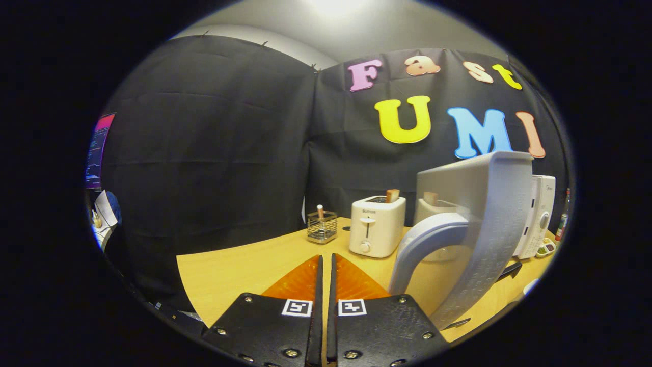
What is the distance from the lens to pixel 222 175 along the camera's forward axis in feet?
2.38

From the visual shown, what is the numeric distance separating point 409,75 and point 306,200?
1.17 meters

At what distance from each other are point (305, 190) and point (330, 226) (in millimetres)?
573

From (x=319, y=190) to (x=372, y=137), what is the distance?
48.0 centimetres

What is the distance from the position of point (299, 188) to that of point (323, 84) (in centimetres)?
95.5

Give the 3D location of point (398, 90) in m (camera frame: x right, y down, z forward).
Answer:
(0.398, -0.677, 0.770)

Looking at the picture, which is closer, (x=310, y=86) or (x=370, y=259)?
(x=370, y=259)

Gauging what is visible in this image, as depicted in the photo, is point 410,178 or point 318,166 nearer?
point 410,178

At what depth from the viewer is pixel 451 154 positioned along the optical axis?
2.054 ft

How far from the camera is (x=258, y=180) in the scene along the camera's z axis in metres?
0.86

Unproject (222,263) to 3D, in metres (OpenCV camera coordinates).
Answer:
(-0.286, 0.219, 0.327)

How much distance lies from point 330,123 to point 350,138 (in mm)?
208

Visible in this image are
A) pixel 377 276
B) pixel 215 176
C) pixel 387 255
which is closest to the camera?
pixel 377 276

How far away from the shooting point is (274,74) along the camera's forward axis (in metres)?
0.84

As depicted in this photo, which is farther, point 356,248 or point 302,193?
point 302,193

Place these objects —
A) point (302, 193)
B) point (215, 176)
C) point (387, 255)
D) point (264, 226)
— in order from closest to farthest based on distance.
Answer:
point (387, 255), point (215, 176), point (264, 226), point (302, 193)

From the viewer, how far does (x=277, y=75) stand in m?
0.86

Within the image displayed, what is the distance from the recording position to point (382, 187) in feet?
2.72

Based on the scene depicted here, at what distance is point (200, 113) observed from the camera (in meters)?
0.57

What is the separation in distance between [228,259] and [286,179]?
2.205 feet

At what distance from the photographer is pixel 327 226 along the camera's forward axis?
21.59 inches

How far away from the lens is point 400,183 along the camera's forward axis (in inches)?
30.72

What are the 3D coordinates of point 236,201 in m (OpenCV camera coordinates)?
(-0.507, 0.067, 0.787)
